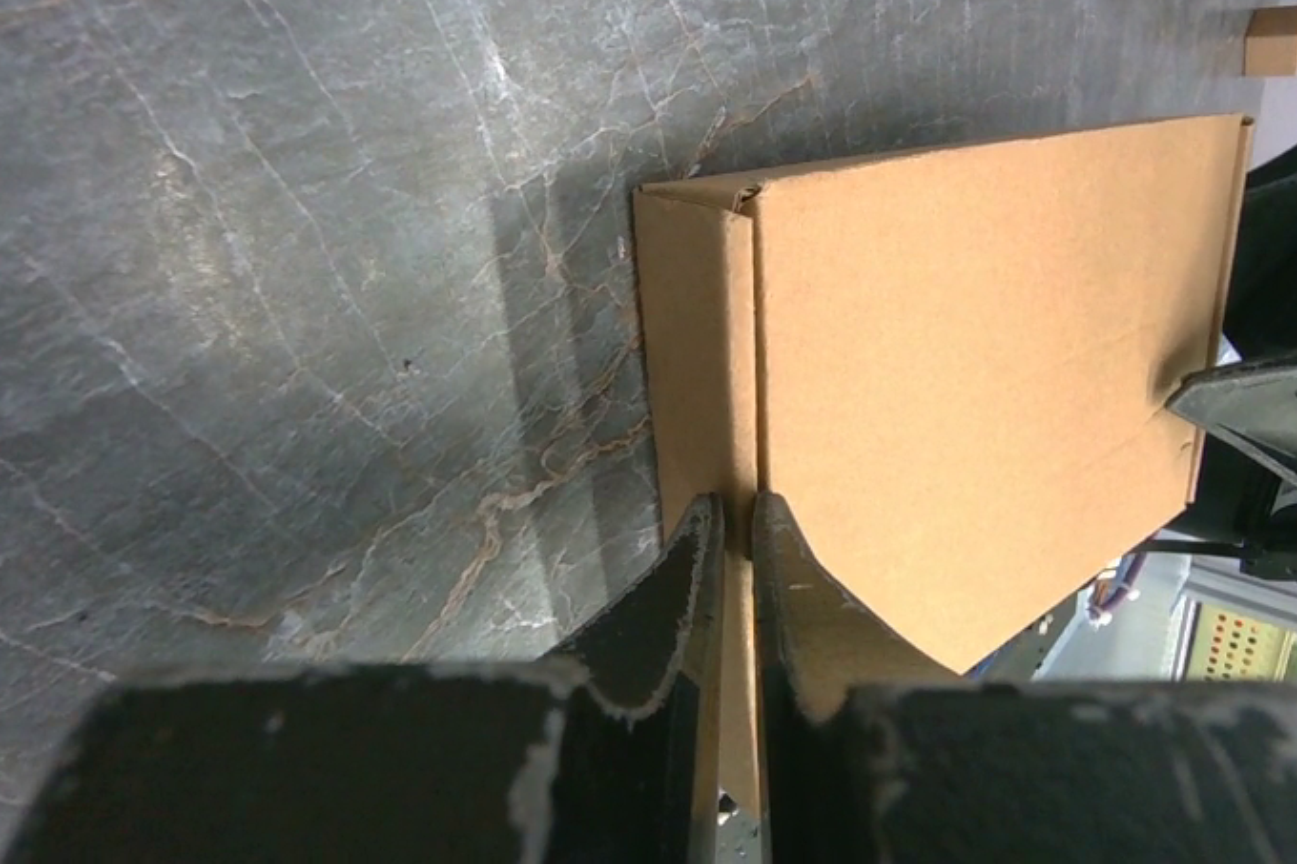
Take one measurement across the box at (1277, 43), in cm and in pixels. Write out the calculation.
Real size: about 3.9 cm
Edge pixels: (1277, 8), (1277, 75)
Apparent size = 75 - 8 = 67 px
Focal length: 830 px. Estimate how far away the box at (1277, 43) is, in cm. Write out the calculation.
Depth = focal length * real size / apparent size = 830 * 3.9 / 67 = 48.3 cm
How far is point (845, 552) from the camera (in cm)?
16.6
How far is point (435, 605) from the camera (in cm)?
13.4
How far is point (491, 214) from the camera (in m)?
0.127
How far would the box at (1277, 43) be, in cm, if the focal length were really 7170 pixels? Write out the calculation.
Depth = focal length * real size / apparent size = 7170 * 3.9 / 67 = 417.4 cm
